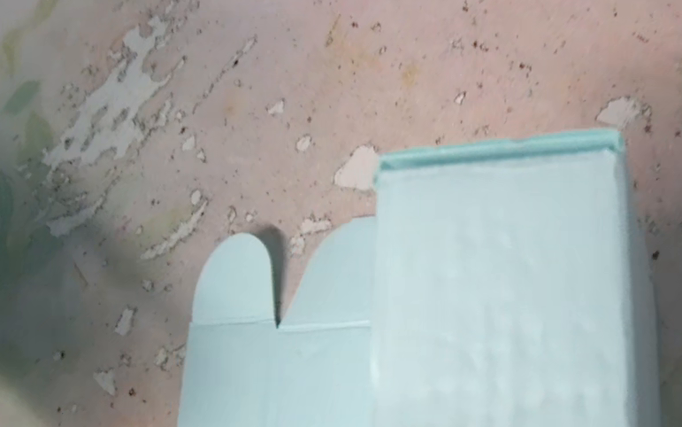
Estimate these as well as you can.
depth at the spot at pixel [594, 272] - 81mm
3D dist the spot at pixel [474, 345] to the spot at pixel [74, 352] - 264mm
farther one between the spot at pixel [419, 260] and the spot at pixel [25, 50] - the spot at pixel [25, 50]
camera depth of the spot at pixel [74, 352] - 310mm
camera range to the spot at pixel [415, 237] - 96mm
